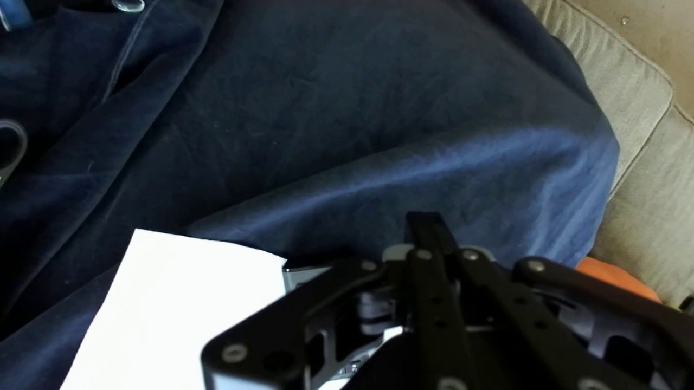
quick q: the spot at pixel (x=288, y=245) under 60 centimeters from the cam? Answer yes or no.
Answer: yes
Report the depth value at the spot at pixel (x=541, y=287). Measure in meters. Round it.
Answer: 0.11 meters
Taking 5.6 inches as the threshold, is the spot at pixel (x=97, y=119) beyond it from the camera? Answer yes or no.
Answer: yes
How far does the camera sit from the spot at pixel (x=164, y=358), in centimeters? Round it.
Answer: 25 centimeters
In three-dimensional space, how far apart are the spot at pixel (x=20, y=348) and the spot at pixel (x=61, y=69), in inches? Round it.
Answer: 7 inches
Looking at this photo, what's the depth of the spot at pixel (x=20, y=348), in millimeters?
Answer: 223 millimeters
